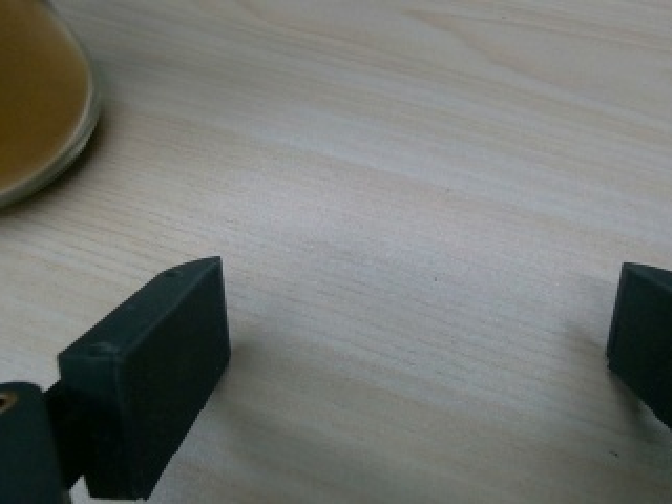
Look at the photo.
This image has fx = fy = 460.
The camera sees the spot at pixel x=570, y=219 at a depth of 3 inches.
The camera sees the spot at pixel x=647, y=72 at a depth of 4 inches.
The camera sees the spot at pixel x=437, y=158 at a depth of 4 inches.
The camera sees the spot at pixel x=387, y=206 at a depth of 4 inches.
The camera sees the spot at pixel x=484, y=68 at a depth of 4 inches.
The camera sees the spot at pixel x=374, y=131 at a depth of 4 inches.
